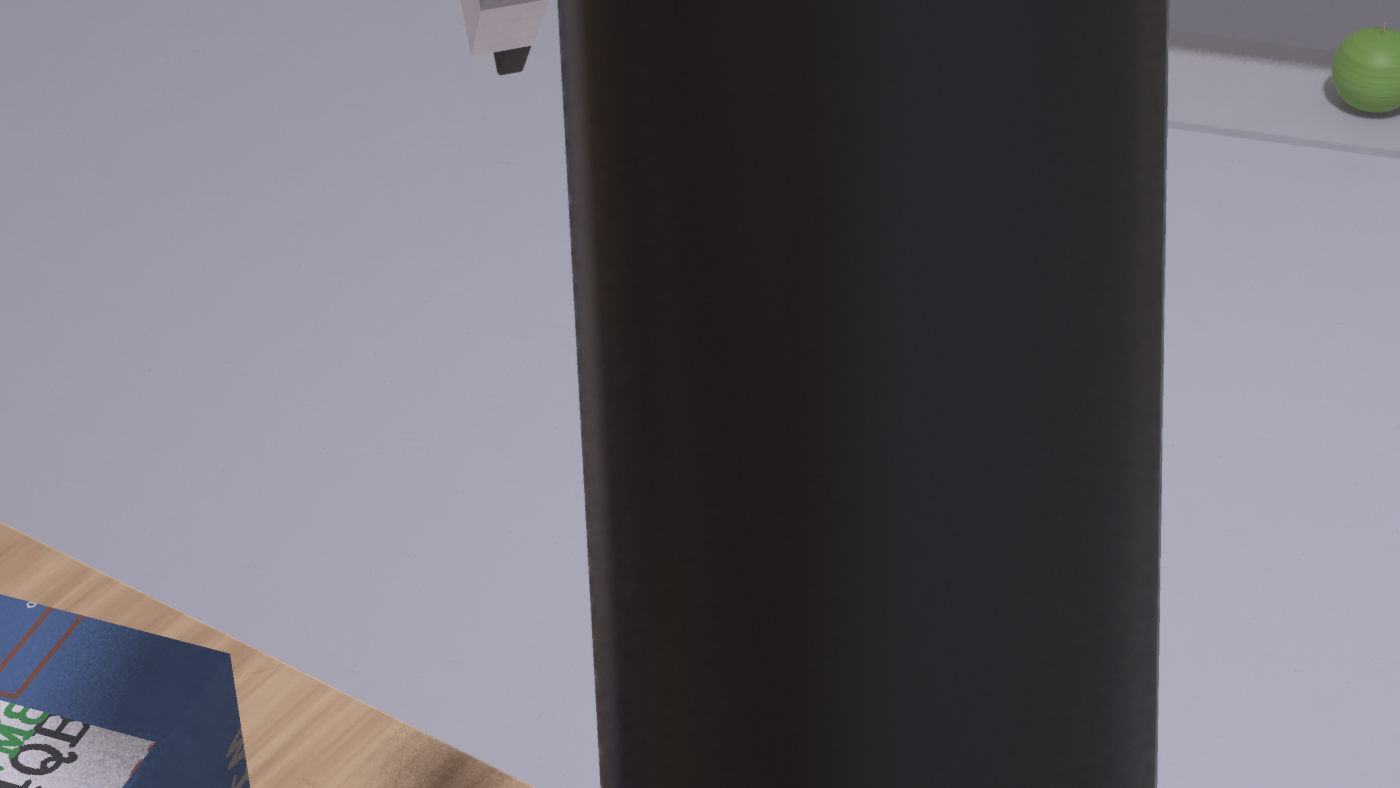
The range from the camera to the spot at pixel x=250, y=776 is 0.69 m.
In terms of distance to the camera, between the spot at pixel x=325, y=16 and the spot at pixel x=1076, y=441 the larger belongs to the spot at pixel x=325, y=16.
The z-distance from the camera to the spot at pixel x=334, y=330 is 2.06 m.
